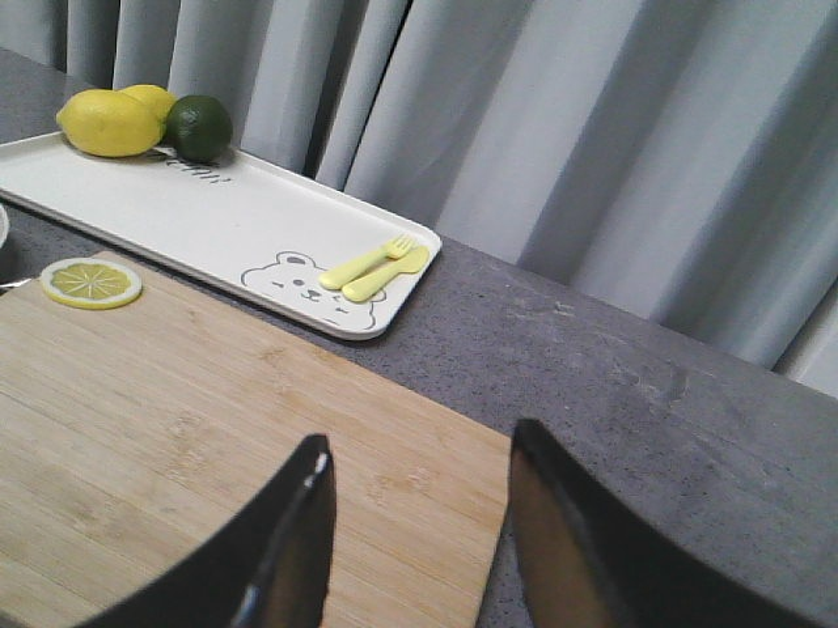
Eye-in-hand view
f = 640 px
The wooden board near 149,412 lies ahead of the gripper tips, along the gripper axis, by 20.2 cm.
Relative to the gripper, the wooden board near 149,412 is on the left.
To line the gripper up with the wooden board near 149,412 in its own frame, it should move 14.5 cm to the left and 10.6 cm down.
